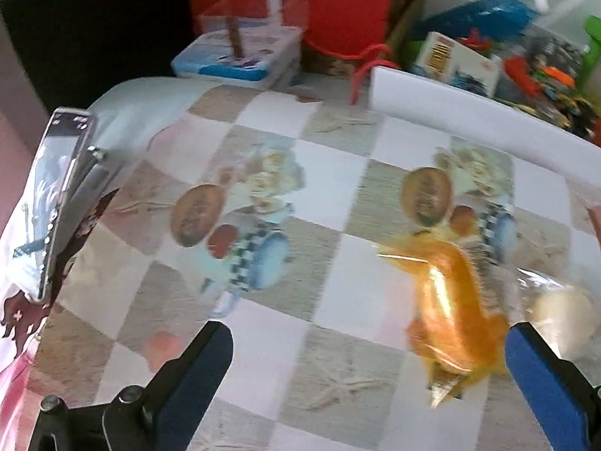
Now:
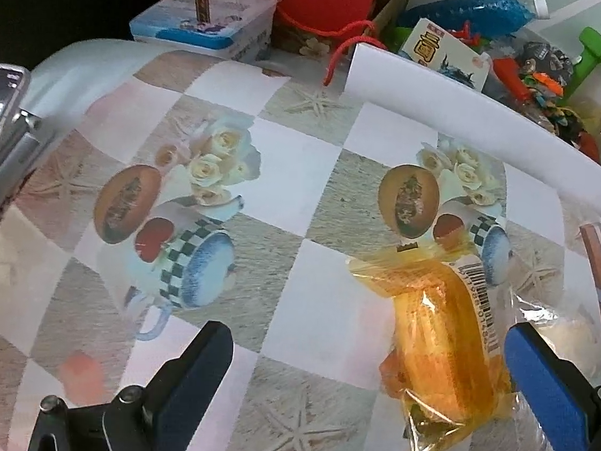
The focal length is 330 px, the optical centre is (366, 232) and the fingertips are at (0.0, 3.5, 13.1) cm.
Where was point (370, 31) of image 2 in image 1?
[384, 54]
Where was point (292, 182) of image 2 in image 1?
[330, 189]
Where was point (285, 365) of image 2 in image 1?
[331, 331]
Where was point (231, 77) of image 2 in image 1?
[271, 107]
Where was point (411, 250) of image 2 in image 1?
[425, 235]
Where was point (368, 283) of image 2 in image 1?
[393, 263]
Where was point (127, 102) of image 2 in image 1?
[185, 134]
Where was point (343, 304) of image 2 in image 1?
[375, 282]
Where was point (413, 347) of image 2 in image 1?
[428, 311]
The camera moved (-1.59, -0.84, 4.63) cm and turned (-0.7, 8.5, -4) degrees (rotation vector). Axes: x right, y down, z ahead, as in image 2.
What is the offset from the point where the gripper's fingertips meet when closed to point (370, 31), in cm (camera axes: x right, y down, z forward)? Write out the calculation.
Same point in image 1: (384, 54)
Lens distortion: too large to triangulate
Depth by eye: about 25.3 cm
Right of the camera: about 0.3 cm
Down from the camera: about -17.7 cm
Offset = (right, down, depth) - fingertips = (0.3, -17.7, 25.3) - (0.0, 3.5, 13.1) = (0.3, -21.2, 12.2) cm
Is that point where the fingertips would close? no
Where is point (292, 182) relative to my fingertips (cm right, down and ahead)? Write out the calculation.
Same point in image 1: (330, 189)
Lens distortion: too large to triangulate
Depth by eye: about 18.9 cm
Right of the camera: about -4.4 cm
Down from the camera: about -2.9 cm
Offset = (right, down, depth) - fingertips = (-4.4, -2.9, 18.9) - (0.0, 3.5, 13.1) = (-4.4, -6.4, 5.8) cm
Is that point where the fingertips would close? no
